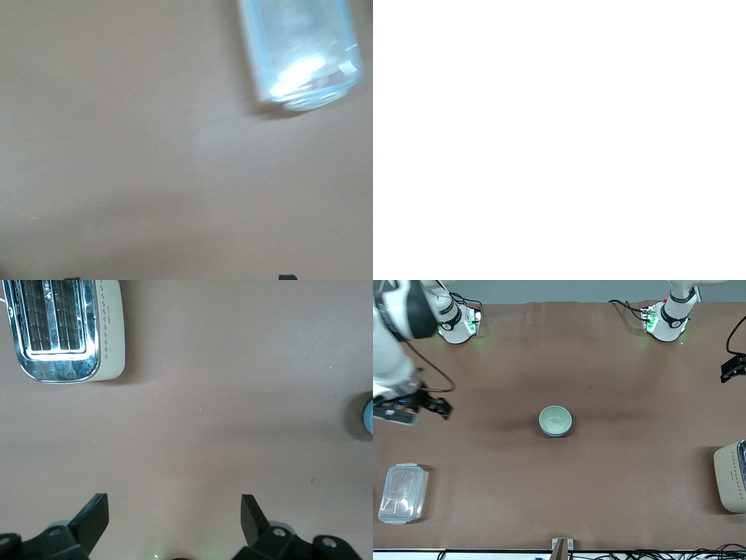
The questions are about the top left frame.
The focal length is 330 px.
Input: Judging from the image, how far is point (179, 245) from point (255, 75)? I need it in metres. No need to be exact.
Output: 0.29 m.
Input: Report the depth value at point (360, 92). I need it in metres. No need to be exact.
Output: 0.51 m.
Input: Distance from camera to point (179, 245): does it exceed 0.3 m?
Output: Yes.
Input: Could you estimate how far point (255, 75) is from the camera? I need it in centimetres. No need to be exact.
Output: 51 cm.
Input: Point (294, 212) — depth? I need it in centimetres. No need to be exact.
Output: 51 cm.
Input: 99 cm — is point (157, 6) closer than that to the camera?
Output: Yes.
